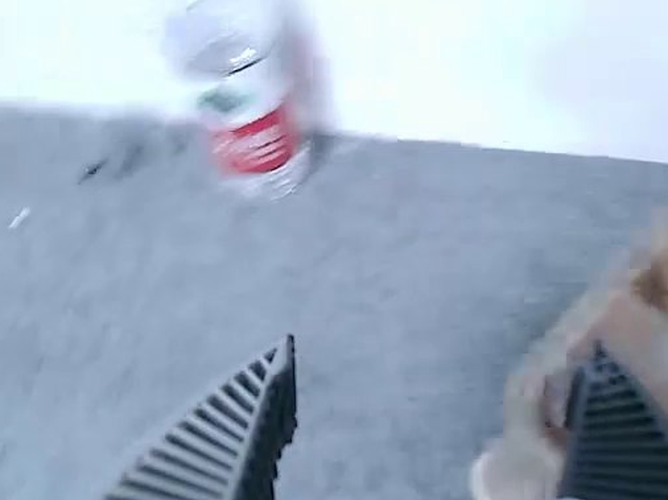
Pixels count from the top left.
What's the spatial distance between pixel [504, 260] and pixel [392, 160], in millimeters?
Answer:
Roughly 110 mm.
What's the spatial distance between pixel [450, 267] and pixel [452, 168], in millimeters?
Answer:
Roughly 79 mm.
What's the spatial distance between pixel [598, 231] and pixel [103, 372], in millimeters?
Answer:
Roughly 335 mm.
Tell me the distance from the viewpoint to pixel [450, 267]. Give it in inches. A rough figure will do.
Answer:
Roughly 16 in.
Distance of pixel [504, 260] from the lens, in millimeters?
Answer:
Roughly 394 mm.
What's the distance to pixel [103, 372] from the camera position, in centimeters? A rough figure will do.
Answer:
Roughly 39 cm.
